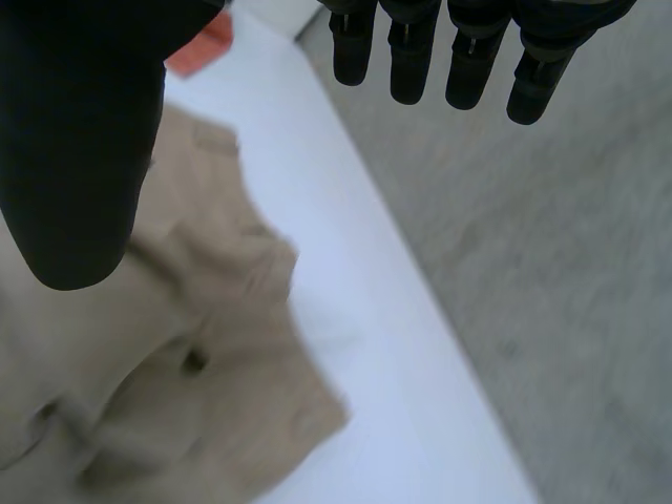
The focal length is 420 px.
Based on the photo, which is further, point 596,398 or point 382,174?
point 382,174

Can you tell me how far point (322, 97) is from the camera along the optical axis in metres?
0.841

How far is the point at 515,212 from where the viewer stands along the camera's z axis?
24.93 inches

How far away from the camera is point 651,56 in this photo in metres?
0.534

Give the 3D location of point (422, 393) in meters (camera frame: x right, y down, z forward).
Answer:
(0.120, 0.193, 0.550)

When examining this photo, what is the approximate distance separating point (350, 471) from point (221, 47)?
0.591 m

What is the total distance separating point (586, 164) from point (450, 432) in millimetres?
414

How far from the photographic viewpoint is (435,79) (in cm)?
72.4

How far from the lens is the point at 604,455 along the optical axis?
553 mm

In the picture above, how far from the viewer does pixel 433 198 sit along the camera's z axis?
2.352 feet

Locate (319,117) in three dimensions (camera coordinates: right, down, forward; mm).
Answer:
(-24, -248, 780)

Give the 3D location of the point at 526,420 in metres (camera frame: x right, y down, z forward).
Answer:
(0.290, 0.257, 0.613)

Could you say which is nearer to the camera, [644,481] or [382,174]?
[644,481]

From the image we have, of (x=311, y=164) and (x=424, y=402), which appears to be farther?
(x=311, y=164)

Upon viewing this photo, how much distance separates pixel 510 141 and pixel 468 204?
11.5cm

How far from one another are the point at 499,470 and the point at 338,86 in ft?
2.408

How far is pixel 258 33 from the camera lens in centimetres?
78.8

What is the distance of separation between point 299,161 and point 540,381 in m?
0.499

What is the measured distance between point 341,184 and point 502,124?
273mm

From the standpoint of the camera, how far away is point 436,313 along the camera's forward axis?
68.0 cm

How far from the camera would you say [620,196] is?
54.9cm
